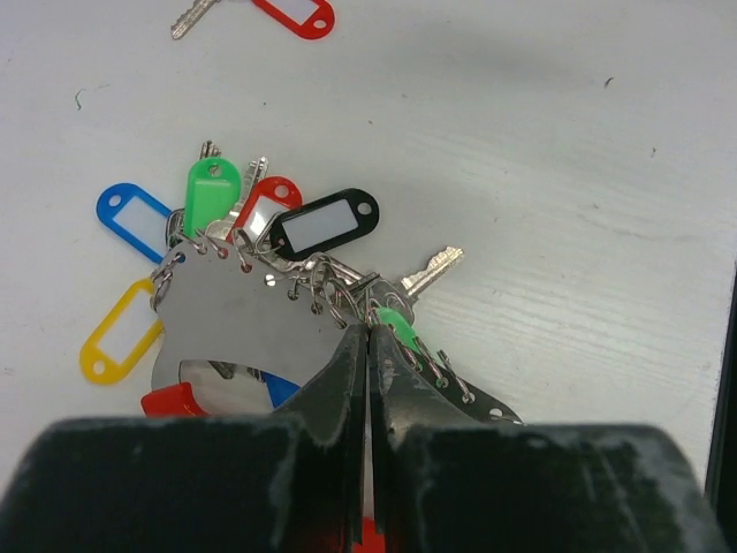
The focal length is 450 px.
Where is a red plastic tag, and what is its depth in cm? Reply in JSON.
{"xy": [308, 17], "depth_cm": 21.6}
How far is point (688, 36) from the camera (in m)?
0.22
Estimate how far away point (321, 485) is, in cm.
4.6
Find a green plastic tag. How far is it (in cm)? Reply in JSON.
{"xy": [213, 183], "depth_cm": 19.4}
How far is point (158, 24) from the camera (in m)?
0.22
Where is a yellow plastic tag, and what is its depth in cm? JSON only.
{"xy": [116, 346], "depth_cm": 18.4}
